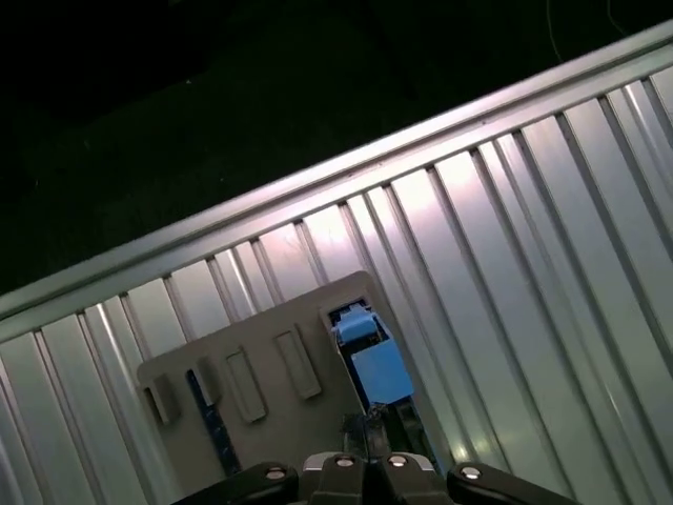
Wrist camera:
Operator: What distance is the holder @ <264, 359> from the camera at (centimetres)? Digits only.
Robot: 33.2
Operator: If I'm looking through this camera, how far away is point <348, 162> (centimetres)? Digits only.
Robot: 34.6
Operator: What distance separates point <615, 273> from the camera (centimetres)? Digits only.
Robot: 34.0
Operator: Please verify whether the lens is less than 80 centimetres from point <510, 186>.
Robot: Yep
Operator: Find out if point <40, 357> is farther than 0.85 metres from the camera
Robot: Nope
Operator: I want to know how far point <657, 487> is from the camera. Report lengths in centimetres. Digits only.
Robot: 33.3
